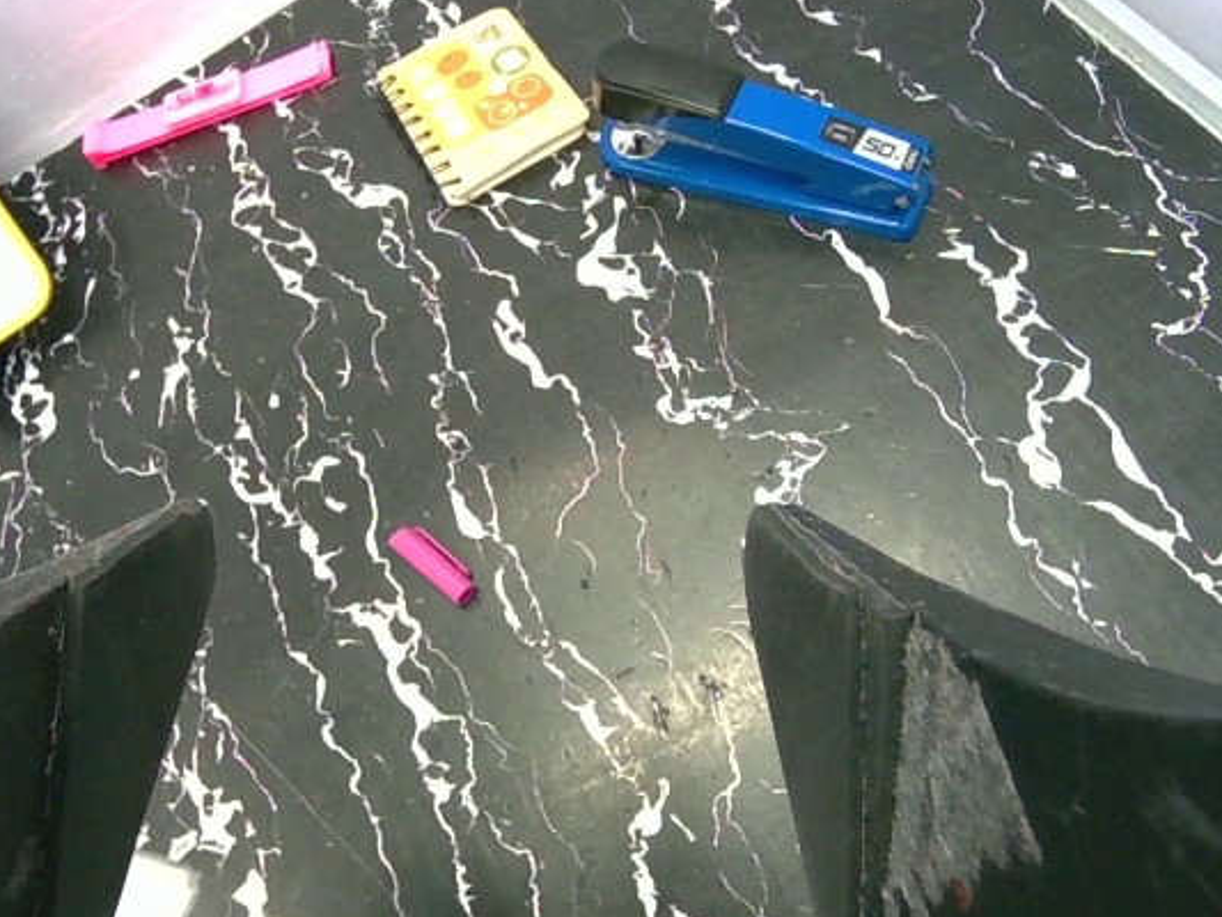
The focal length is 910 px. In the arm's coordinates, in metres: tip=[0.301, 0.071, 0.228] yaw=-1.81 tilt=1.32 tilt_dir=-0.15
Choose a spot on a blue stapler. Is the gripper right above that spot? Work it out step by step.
Blue stapler: at (700, 129)
Spot straight below the gripper: (678, 688)
Error right in the picture ≈ 0.033 m
Error up in the picture ≈ 0.222 m
Picture right, in the arm's axes = (cos(yaw), sin(yaw)) = (cos(-1.81), sin(-1.81)) = (-0.237, -0.972)
Picture up, in the arm's axes = (-sin(yaw), cos(yaw)) = (0.972, -0.237)
Move = error right × picture right + error up × picture up = 0.033 × (-0.237, -0.972) + 0.222 × (0.972, -0.237) = (0.208, -0.085) m
Goal = tip + move = (0.301, 0.071) + (0.208, -0.085) = (0.509, -0.014) m
Distance to move = √(0.208² + (-0.085)²) = 0.225 m
Lined up (within 0.02 m)? 0.225 ≥ 0.02, so no
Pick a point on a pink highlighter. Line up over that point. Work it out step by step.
Pink highlighter: at (411, 542)
Spot straight below the gripper: (678, 688)
Error right in the picture ≈ -0.105 m
Error up in the picture ≈ 0.063 m
Picture right, in the arm's axes = (cos(yaw), sin(yaw)) = (cos(-1.81), sin(-1.81)) = (-0.237, -0.972)
Picture up, in the arm's axes = (-sin(yaw), cos(yaw)) = (0.972, -0.237)
Move = error right × picture right + error up × picture up = -0.105 × (-0.237, -0.972) + 0.063 × (0.972, -0.237) = (0.086, 0.087) m
Goal = tip + move = (0.301, 0.071) + (0.086, 0.087) = (0.387, 0.158) m
Distance to move = √(0.086² + 0.087²) = 0.122 m
Lined up already (within 0.02 m)? 0.122 ≥ 0.02, so no
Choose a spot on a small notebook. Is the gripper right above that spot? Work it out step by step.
Small notebook: at (482, 102)
Spot straight below the gripper: (678, 688)
Error right in the picture ≈ -0.076 m
Error up in the picture ≈ 0.293 m
Picture right, in the arm's axes = (cos(yaw), sin(yaw)) = (cos(-1.81), sin(-1.81)) = (-0.237, -0.972)
Picture up, in the arm's axes = (-sin(yaw), cos(yaw)) = (0.972, -0.237)
Move = error right × picture right + error up × picture up = -0.076 × (-0.237, -0.972) + 0.293 × (0.972, -0.237) = (0.303, 0.004) m
Goal = tip + move = (0.301, 0.071) + (0.303, 0.004) = (0.604, 0.075) m
Distance to move = √(0.303² + 0.004²) = 0.303 m
Lined up (within 0.02 m)? 0.303 ≥ 0.02, so no
